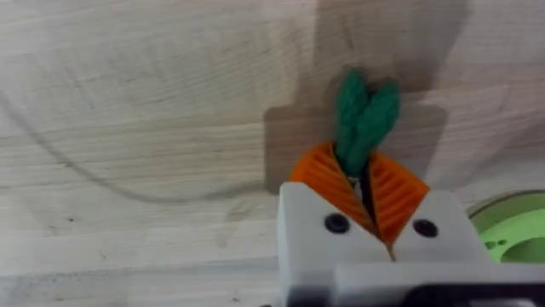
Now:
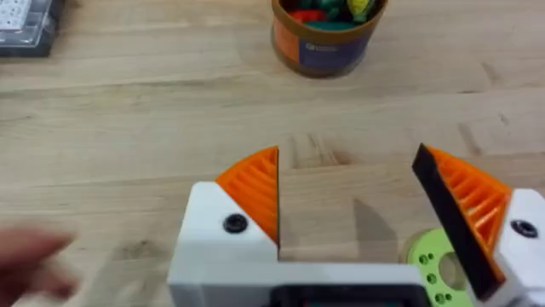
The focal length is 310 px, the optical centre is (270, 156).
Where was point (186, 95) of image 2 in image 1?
[99, 85]
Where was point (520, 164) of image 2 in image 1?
out of view
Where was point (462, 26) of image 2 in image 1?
out of view
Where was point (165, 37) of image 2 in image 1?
out of view
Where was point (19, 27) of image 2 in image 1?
out of view
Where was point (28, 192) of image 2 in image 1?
out of view
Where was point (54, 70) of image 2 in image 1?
out of view
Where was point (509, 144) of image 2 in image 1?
out of view
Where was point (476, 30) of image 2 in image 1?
out of view
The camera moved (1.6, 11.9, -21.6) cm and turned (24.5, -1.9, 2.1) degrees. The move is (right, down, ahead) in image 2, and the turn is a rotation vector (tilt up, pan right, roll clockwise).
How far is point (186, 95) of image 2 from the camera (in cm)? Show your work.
Same point in image 1: (99, 85)
Lens distortion: small
Without the rotation = (99, 85) rotated by (-24.5, 1.9, -2.1) degrees = (112, 226)
Shift in y = 226 - 95 = 131 px
Pixels from centre = 226 - 156 = 70 px
Depth = (focal length · move down - pixels from centre · move ahead) / shift = (310 · 11.9 - 70 · (-21.6)) / 131 = (3689 - (-1512)) / 131 = 5201 / 131 = 39.7 cm
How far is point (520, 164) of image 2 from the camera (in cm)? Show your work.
Same point in image 1: out of view, so can't triangulate
Depth by eye ≈ 39.2 cm
